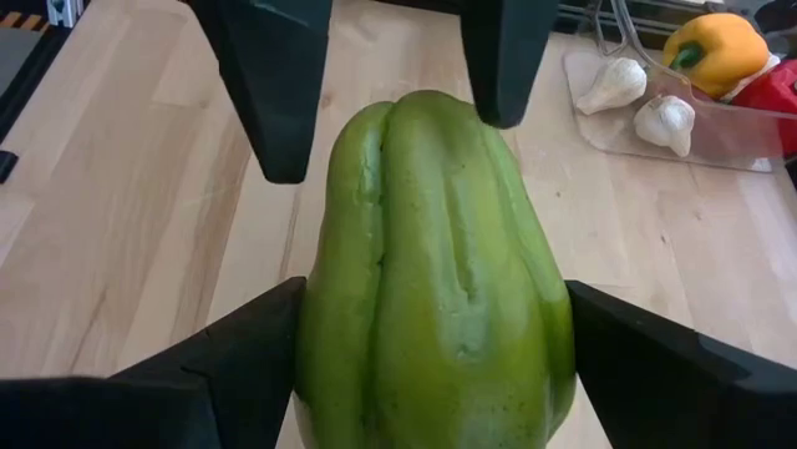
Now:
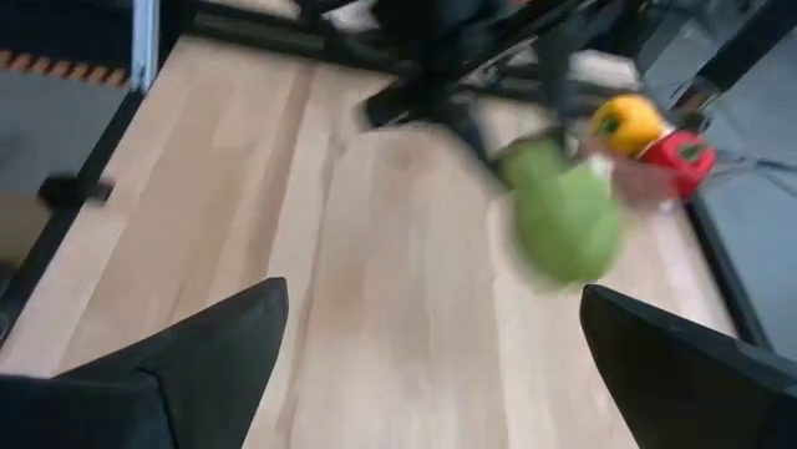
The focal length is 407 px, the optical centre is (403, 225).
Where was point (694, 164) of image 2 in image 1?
out of view
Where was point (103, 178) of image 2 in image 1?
[4, 151]
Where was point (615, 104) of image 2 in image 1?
[703, 23]
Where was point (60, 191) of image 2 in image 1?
out of view
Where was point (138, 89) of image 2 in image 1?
[61, 21]
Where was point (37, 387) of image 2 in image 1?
on the gripper
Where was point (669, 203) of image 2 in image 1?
[766, 162]
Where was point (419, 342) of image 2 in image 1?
hidden
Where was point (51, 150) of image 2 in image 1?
out of view
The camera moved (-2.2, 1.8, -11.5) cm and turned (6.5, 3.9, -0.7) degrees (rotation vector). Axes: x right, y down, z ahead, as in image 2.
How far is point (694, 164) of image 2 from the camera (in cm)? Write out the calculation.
Match in image 1: out of view, so can't triangulate
Depth by eye ≈ 51.0 cm
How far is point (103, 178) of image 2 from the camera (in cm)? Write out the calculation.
Match in image 1: (4, 151)
Lens distortion: small
Corrected for the turn = (4, 151) rotated by (-6.5, -3.9, 0.7) degrees = (-47, 189)
Shift in x = -47 - 103 = -150 px
Pixels from centre = -47 - 403 = -450 px
Depth = (focal length · move right - pixels from centre · move ahead) / shift = (407 · (-2.2) - (-450) · (-11.5)) / (-150) = (-895.4 - 5175) / (-150) = -6070.4 / (-150) = 40.5 cm
